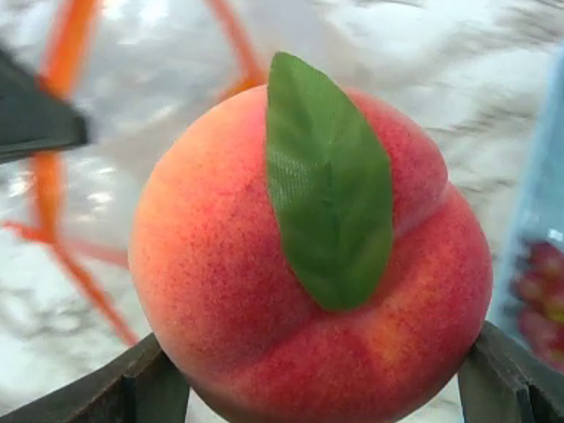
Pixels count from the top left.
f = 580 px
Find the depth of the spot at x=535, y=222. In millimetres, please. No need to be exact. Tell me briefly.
Depth: 365 mm.
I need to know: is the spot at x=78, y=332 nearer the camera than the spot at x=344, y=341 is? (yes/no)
No
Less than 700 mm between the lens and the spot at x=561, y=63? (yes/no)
Yes
